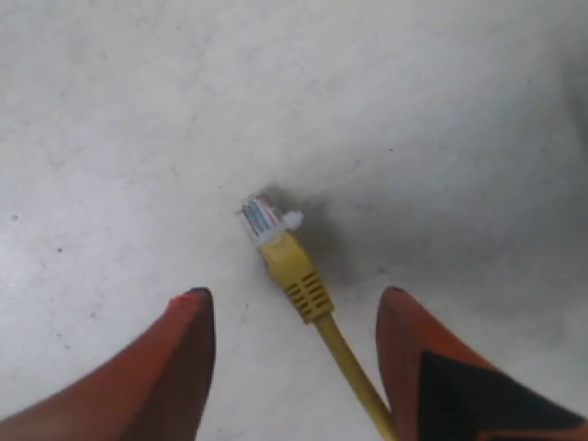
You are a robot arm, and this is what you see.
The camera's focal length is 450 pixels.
Report the depth value at the point at [443, 343]. Answer: about 88 millimetres
From where this photo was taken, how far away is the point at [369, 273]? Answer: about 143 millimetres
Tell me the distance from the viewpoint to the point at [491, 386]. Answer: about 74 millimetres
What's the z-distance of the point at [253, 299] from the camera? Answer: about 143 millimetres
Is the gap between the camera and the point at [180, 48] smaller than 200 millimetres? (Y/N) Answer: Y
If I drew a straight line from the point at [369, 273] to the point at [514, 224], how long would it be? Answer: about 47 millimetres
